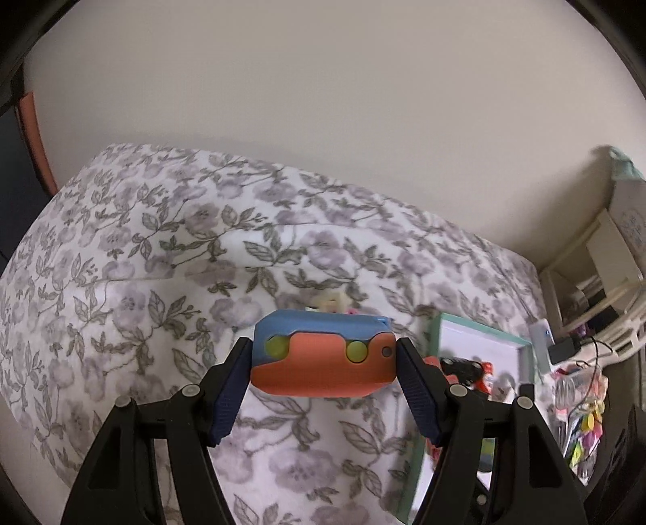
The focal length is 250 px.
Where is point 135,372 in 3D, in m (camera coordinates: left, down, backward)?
(0.229, 0.116, -0.225)

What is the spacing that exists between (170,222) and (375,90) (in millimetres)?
417

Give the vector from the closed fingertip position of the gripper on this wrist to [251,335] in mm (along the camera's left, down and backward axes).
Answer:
(85, 35, -156)

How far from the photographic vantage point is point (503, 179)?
0.387 m

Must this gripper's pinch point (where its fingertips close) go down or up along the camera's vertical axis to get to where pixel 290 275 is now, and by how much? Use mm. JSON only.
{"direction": "up", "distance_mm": 38}

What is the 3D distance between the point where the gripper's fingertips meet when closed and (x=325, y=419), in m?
0.174

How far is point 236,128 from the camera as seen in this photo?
43.7cm

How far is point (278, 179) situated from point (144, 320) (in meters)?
0.337

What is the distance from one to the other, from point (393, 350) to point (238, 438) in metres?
0.217

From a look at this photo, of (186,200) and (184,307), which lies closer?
(184,307)

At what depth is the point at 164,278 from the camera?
0.299 metres

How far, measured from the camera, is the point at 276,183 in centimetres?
43.8

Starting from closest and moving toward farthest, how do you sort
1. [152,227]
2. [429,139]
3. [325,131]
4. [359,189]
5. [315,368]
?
1. [315,368]
2. [152,227]
3. [429,139]
4. [325,131]
5. [359,189]

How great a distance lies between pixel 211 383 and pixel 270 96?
488mm

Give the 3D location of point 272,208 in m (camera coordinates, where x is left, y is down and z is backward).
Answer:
(0.084, -0.117, -0.403)

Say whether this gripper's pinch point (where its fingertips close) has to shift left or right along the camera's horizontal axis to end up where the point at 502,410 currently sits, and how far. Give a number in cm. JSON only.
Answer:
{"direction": "right", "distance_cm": 6.5}

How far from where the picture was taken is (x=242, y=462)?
20.5 cm

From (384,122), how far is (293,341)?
0.431 m

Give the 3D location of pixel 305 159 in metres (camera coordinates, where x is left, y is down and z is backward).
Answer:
(0.034, -0.244, -0.471)

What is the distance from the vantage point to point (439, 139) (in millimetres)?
374

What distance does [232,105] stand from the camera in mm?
395

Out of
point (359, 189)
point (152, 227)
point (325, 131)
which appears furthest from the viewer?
point (359, 189)

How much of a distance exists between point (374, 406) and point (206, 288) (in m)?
0.260

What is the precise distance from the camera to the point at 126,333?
246 mm

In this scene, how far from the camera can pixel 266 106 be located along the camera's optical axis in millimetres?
392

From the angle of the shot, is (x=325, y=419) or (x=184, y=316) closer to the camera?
(x=325, y=419)

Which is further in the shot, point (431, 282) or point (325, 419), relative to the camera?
point (431, 282)
